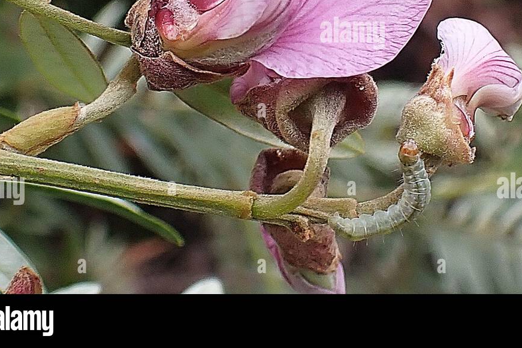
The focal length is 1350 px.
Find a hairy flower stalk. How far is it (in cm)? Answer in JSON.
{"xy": [66, 117], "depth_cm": 9.7}
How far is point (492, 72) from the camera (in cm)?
9.9
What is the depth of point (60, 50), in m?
0.11
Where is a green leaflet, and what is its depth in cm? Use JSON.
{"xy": [115, 208], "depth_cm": 11.7}
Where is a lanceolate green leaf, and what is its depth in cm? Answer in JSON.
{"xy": [244, 125], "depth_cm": 10.9}
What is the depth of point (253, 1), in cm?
9.2
